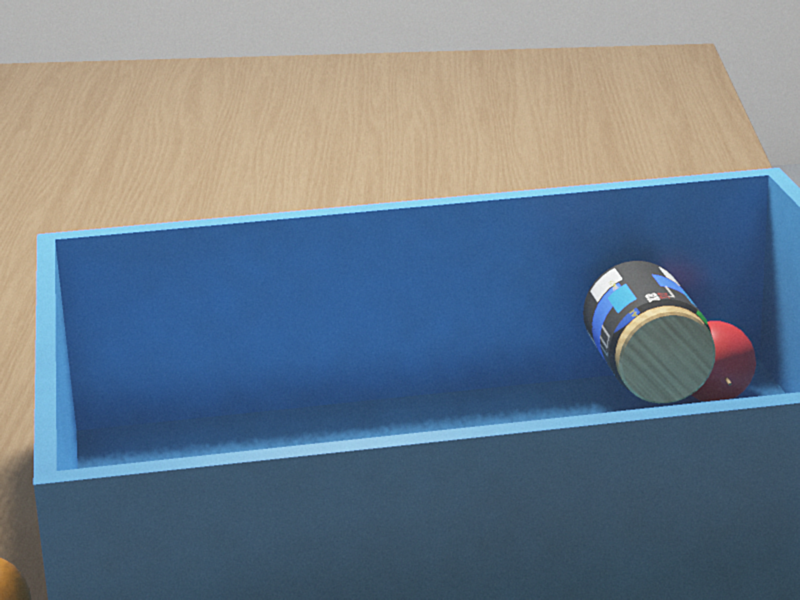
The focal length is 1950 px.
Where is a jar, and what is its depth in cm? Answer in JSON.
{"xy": [649, 332], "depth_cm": 147.4}
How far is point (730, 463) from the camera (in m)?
1.230
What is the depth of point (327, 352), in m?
1.584
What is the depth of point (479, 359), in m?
1.609
